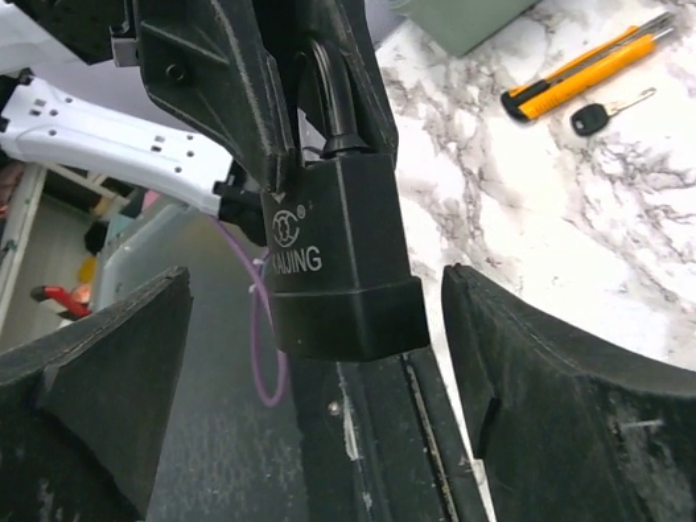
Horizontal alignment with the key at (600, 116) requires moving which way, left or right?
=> Relative to the end effector, the key at (600, 116) falls on the right.
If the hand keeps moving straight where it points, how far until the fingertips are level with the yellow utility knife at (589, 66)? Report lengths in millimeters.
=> For the fingertips to be even with the yellow utility knife at (589, 66), the arm must advance 284 mm.
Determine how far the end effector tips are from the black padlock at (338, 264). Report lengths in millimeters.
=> The distance from the fingertips to the black padlock at (338, 264) is 33 mm.
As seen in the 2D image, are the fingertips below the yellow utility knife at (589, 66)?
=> Yes.
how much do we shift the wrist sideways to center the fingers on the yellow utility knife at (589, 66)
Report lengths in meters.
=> The TCP must translate sideways to align with the yellow utility knife at (589, 66), by 0.216 m to the right.
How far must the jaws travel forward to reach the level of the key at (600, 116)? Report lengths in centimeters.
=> The fingertips would draw even with the key at (600, 116) after a forward move of 24.0 cm.
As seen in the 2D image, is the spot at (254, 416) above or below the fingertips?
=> The spot at (254, 416) appears below the fingertips in the 2D image.
